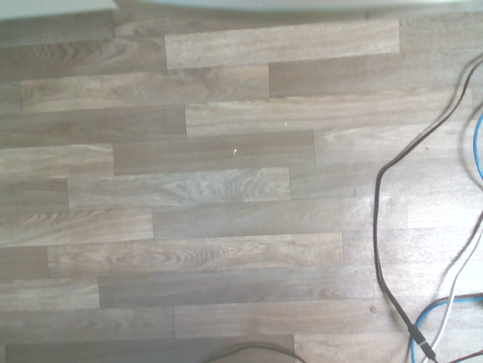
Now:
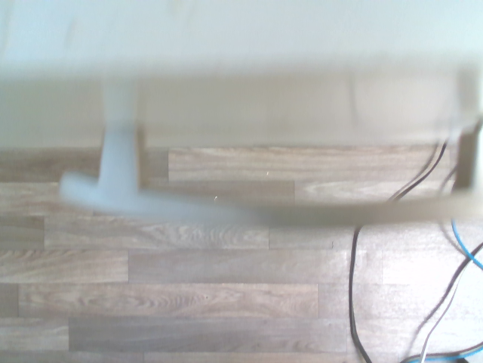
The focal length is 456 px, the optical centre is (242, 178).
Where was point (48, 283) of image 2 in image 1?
[76, 244]
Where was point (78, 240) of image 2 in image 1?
[101, 200]
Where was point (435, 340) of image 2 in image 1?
[463, 282]
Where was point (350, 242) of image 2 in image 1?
[373, 188]
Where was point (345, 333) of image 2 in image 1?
[371, 279]
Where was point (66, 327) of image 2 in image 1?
[95, 286]
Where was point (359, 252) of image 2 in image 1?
[382, 198]
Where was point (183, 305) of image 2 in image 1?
[209, 259]
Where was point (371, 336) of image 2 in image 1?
[398, 280]
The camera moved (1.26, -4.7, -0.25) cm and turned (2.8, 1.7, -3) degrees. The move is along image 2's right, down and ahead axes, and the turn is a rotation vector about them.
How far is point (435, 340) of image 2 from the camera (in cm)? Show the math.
Same point in image 1: (463, 282)
Lens distortion: small
Without the rotation = (463, 282) rotated by (-2.8, -1.7, 3) degrees = (443, 315)
Shift in y = 315 − 340 = -25 px
Pixels from centre = 315 − 178 = 137 px
Depth = (focal length × move down − pixels from centre × move ahead) ÷ shift = (456 × (-4.7) − 137 × (-0.25)) ÷ (-25) = (-2143.2 − (-34.25)) ÷ (-25) = -2108.95 ÷ (-25) = 84.4 cm
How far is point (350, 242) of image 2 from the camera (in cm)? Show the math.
Same point in image 1: (373, 188)
Lens distortion: small
Without the rotation = (373, 188) rotated by (-2.8, -1.7, 3) degrees = (358, 217)
Shift in y = 217 − 242 = -25 px
Pixels from centre = 217 − 178 = 39 px
Depth = (focal length × move down − pixels from centre × move ahead) ÷ shift = (456 × (-4.7) − 39 × (-0.25)) ÷ (-25) = (-2143.2 − (-9.75)) ÷ (-25) = -2133.45 ÷ (-25) = 85.3 cm
